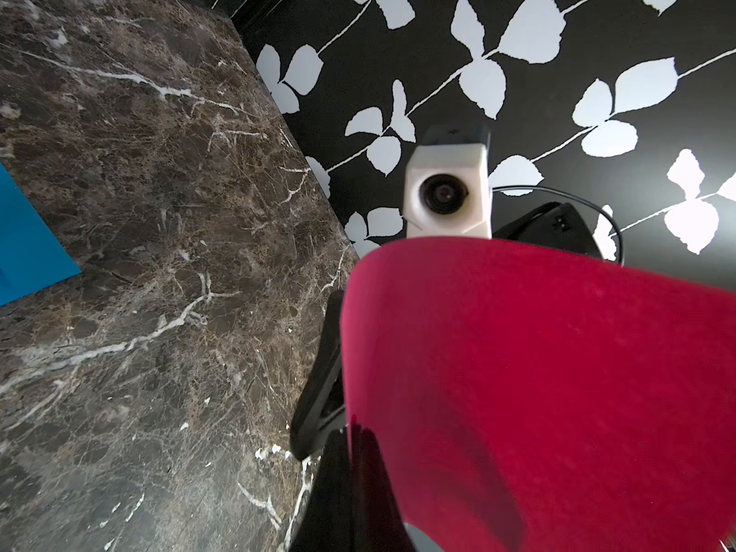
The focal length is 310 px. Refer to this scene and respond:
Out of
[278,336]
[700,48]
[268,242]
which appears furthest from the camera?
[700,48]

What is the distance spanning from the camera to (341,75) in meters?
0.647

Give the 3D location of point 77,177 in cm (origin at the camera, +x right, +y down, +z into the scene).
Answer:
(-25.3, -8.0, 25.7)

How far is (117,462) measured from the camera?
8.71 inches

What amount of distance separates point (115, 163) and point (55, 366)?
184 mm

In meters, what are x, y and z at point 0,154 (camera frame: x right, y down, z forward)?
(-0.274, -0.085, 0.216)

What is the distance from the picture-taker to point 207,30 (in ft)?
1.635

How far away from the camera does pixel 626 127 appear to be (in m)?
0.578

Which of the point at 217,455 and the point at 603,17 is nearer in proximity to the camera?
the point at 217,455

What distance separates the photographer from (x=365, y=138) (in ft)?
2.260

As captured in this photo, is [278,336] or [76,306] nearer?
[76,306]

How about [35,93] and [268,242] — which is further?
[268,242]

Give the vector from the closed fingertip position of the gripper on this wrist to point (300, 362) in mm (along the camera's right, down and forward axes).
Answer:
(-91, 63, 330)

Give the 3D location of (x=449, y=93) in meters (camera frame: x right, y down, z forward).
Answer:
(0.162, -0.342, 0.616)

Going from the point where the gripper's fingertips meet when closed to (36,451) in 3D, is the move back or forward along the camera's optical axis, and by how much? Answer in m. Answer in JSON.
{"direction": "forward", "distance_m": 0.092}

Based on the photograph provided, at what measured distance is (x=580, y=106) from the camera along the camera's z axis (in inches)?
22.86

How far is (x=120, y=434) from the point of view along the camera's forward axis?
0.748ft

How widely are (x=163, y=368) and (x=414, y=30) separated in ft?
2.184

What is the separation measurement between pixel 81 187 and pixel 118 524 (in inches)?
9.84

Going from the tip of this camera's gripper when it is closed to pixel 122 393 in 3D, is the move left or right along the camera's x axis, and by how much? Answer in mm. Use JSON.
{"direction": "left", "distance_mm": 189}

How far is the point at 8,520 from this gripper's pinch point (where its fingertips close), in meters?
0.230

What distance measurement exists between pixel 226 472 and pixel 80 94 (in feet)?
1.196

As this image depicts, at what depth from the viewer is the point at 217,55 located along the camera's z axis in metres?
0.500

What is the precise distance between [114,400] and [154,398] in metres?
0.029

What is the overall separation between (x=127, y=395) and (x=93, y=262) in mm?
106

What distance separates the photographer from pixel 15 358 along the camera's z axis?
0.192 m

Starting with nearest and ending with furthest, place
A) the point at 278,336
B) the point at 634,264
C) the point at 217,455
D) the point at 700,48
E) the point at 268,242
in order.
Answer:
1. the point at 217,455
2. the point at 278,336
3. the point at 268,242
4. the point at 700,48
5. the point at 634,264
